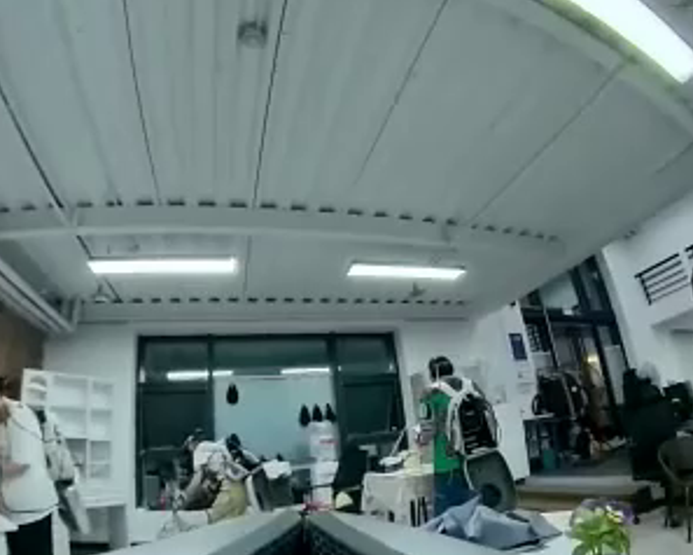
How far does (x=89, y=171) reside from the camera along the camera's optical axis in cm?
204.1

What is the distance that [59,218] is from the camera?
2087mm

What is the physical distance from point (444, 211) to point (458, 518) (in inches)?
102.75

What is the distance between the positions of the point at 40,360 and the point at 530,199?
5.359 meters

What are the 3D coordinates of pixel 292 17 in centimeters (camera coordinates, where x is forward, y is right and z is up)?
(151.7, -22.6, 124.6)

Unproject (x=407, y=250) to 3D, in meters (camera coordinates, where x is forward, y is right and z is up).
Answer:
(3.680, 0.629, 0.283)

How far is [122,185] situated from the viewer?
223.5 centimetres

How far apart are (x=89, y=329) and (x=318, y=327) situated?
9.383 ft

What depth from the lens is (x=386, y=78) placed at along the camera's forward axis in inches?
74.76

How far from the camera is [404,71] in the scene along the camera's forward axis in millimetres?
1867

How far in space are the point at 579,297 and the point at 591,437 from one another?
2818mm

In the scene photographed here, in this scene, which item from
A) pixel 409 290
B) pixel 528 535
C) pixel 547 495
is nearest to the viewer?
pixel 528 535

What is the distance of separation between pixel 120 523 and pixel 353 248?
11.974 feet

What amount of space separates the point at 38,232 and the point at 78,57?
1.411 meters

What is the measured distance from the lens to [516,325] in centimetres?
550.2

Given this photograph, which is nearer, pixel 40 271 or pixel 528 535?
pixel 528 535

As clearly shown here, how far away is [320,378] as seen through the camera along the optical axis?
440.3 centimetres

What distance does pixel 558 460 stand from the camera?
14.110ft

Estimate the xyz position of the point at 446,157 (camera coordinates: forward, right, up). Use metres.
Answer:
(2.516, 0.723, 0.874)

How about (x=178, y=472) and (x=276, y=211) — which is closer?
(x=276, y=211)

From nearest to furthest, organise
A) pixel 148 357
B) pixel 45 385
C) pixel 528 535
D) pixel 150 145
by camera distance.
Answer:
1. pixel 528 535
2. pixel 150 145
3. pixel 45 385
4. pixel 148 357

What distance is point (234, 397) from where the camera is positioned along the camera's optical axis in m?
3.975
